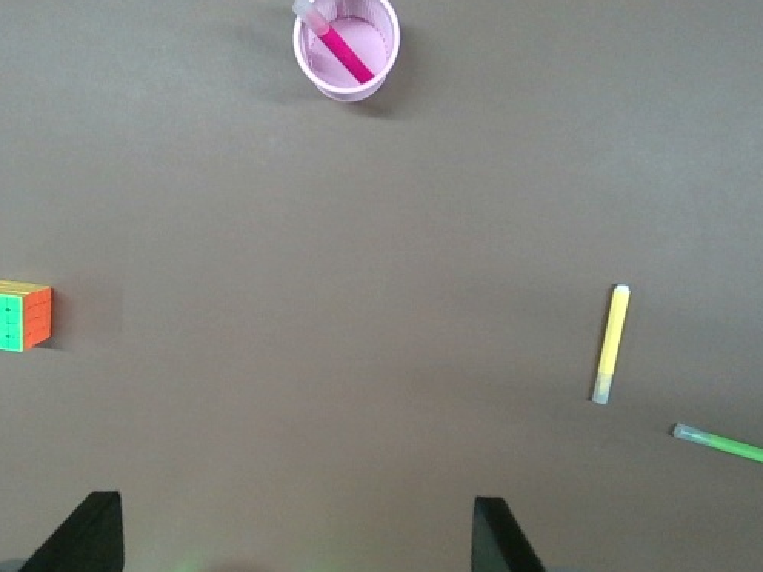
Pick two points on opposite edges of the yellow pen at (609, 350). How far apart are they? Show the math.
Real size ≈ 13.3 cm
Opposite edges: (599, 404), (623, 284)
Size in pixels = √((623 - 599)² + (404 - 284)²) = 122 px
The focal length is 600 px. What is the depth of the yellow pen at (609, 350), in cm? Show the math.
Distance from the camera = focal length × real size / size in pixels = 600 × 13.3 / 122 = 65.4 cm
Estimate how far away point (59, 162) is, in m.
0.629
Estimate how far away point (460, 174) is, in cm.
61.3
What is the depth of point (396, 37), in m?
0.497
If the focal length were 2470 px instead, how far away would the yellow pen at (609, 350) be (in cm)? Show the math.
Distance from the camera = focal length × real size / size in pixels = 2470 × 13.3 / 122 = 269.3 cm
